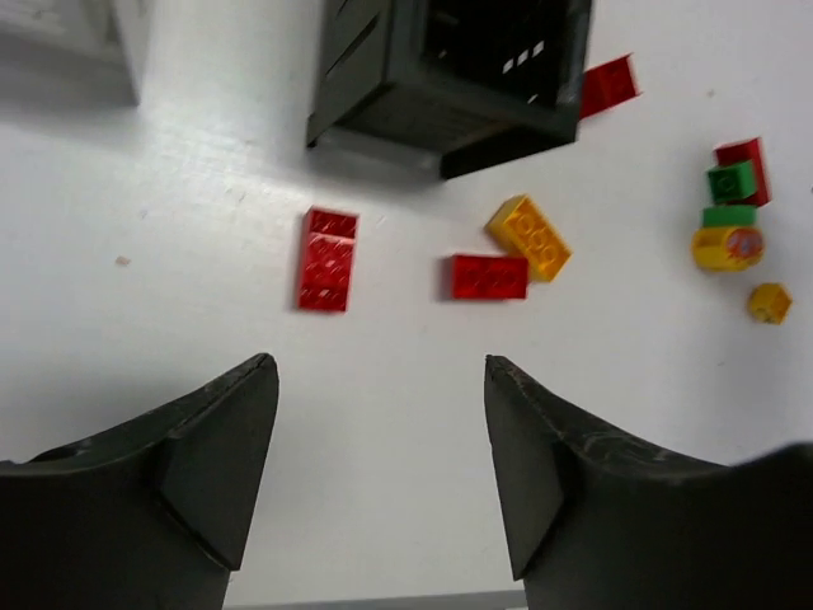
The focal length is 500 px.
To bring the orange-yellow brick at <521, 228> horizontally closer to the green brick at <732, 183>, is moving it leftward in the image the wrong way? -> Yes
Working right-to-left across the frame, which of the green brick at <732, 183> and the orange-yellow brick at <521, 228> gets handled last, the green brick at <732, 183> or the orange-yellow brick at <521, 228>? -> The orange-yellow brick
